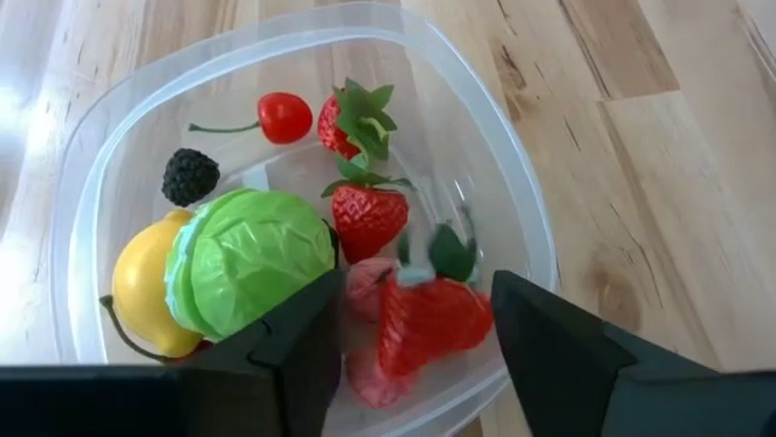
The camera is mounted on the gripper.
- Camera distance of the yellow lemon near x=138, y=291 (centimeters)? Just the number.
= 14
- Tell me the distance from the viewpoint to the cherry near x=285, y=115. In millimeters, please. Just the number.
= 182
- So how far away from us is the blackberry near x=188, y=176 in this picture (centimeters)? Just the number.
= 18
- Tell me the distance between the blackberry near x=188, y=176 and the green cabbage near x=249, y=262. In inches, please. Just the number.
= 3
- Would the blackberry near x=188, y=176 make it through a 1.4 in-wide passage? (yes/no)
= Yes
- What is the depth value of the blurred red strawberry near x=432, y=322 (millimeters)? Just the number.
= 126
